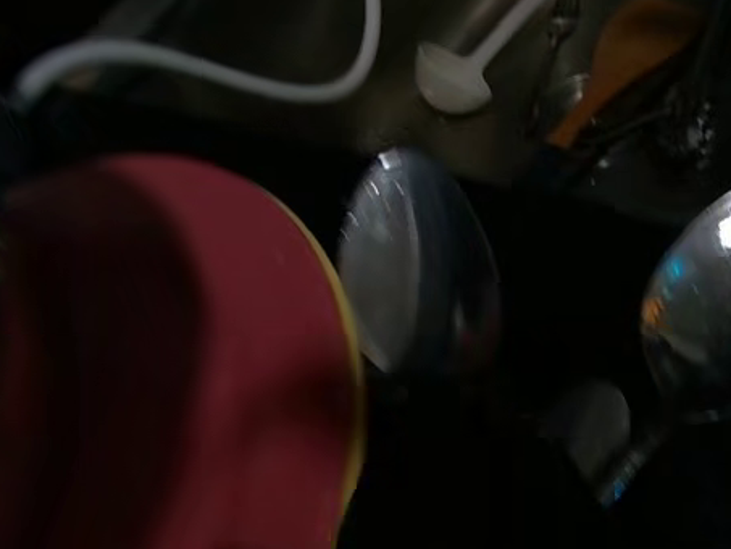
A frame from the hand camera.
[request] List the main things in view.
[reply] Red rounded object, metal spoons, white ladle, wooden utensil, fork, white cable or tube
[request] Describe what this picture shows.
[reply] A dim, slightly blurry close-up shows a rounded red object with a yellow rim beside shiny metal spoons on a dark surface, with more utensils and a white cable or tube behind them.
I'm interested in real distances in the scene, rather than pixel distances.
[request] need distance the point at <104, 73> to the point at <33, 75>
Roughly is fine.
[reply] 4 cm
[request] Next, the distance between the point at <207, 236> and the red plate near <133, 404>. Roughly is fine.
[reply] 5 cm
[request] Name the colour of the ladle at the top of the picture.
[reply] The ladle is white.
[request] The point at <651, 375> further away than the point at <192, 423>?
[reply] No
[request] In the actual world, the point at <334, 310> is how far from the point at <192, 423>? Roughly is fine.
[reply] 5 cm
